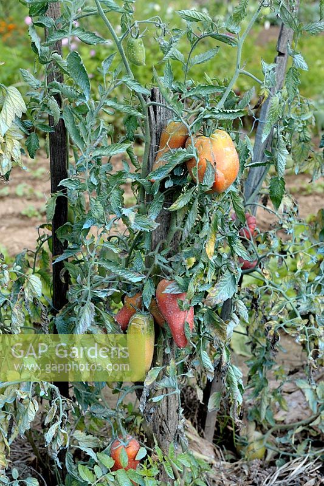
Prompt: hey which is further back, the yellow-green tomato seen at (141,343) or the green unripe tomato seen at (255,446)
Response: green unripe tomato

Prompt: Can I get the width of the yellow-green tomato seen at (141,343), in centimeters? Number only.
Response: 4.4

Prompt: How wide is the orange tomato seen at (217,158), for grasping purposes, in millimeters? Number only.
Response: 86

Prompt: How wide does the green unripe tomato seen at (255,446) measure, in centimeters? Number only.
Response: 3.8

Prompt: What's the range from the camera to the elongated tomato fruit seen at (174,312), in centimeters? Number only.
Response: 143.5

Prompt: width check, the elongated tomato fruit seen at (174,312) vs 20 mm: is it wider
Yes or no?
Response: Yes.

